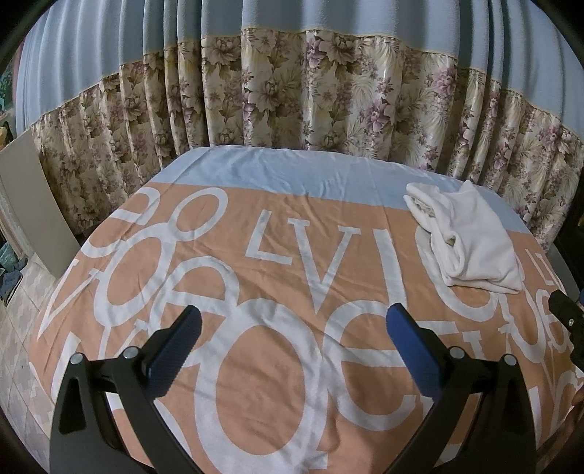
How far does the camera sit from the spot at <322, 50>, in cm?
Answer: 51.9 centimeters
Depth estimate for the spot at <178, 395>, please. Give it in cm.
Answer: 15.2 centimeters
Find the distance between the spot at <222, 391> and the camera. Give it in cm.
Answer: 16.2 centimeters
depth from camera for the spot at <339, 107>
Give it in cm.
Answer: 70.2 centimeters
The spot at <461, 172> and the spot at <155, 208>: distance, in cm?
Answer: 96.3 centimeters
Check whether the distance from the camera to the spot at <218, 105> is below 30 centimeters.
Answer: nope
